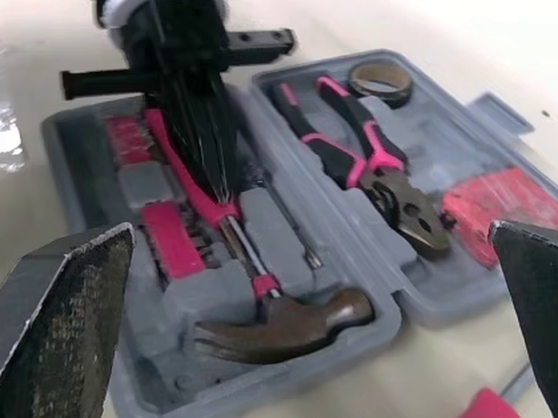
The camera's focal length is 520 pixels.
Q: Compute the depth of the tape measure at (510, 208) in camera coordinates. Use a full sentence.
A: Seen from the camera, the tape measure at (510, 208) lies at a depth of 267 mm.
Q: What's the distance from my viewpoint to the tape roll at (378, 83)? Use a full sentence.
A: From the viewpoint of this photo, the tape roll at (378, 83) is 345 mm away.
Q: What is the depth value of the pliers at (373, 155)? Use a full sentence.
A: The pliers at (373, 155) has a depth from the camera of 289 mm.
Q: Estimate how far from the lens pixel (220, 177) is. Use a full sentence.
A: Pixel (220, 177) lies at roughly 258 mm from the camera.
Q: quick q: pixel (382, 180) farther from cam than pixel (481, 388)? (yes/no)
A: Yes
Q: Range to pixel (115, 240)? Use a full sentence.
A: Along the camera's viewing axis, pixel (115, 240) is 91 mm out.
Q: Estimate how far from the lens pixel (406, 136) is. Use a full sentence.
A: From the lens, pixel (406, 136) is about 310 mm away.
